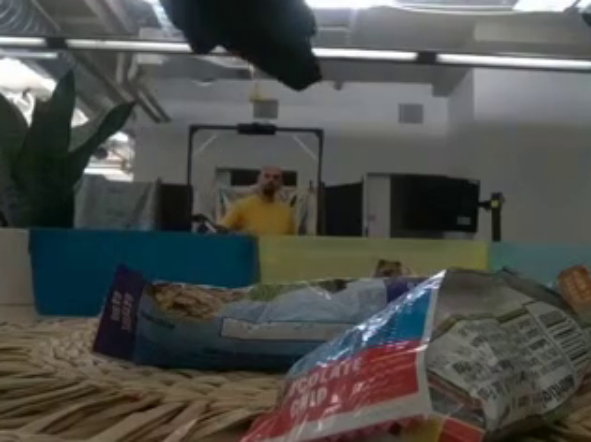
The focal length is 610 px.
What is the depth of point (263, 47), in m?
0.221
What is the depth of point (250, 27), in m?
0.225
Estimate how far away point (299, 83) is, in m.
0.216
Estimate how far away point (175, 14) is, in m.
0.246
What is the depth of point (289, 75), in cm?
21.7
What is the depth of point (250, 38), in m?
0.223
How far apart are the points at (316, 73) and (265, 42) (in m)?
0.023
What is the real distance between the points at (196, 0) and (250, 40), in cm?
3.0
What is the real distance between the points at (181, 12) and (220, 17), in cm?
2.0
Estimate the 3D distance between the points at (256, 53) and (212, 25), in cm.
2.2
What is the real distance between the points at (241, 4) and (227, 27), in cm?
4.3
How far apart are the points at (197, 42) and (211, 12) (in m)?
0.062
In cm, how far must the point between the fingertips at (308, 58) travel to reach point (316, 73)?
1.4
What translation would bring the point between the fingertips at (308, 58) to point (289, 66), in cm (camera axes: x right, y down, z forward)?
-0.7, -0.1, 1.5
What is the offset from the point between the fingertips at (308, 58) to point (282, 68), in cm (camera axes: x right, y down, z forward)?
-0.9, 0.0, 1.5
